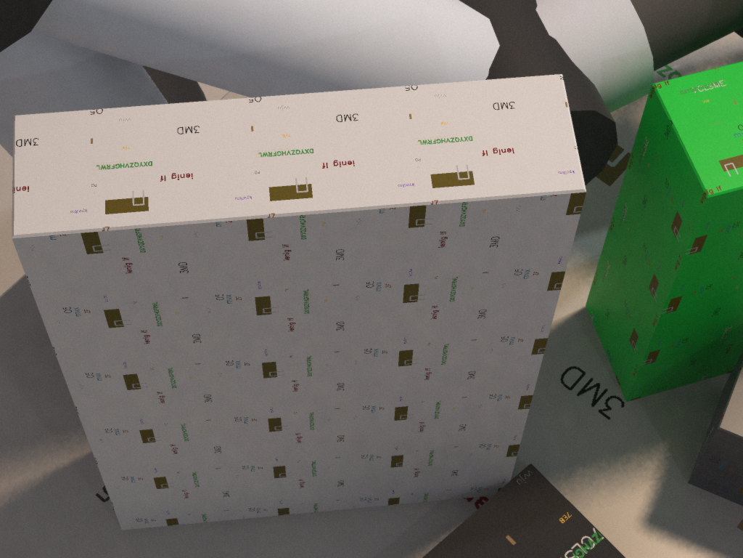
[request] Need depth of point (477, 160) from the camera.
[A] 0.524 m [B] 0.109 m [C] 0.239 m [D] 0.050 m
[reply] [A] 0.524 m
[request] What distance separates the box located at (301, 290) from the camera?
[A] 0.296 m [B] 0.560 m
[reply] [B] 0.560 m
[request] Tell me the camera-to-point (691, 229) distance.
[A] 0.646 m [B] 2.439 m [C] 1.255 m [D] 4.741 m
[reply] [A] 0.646 m
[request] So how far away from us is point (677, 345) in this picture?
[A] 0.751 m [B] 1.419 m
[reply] [A] 0.751 m
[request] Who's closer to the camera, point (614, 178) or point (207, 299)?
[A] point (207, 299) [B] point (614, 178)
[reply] [A] point (207, 299)
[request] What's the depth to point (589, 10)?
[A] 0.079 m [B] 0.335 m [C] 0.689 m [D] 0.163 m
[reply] [C] 0.689 m
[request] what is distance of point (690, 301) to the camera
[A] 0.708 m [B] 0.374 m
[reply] [A] 0.708 m
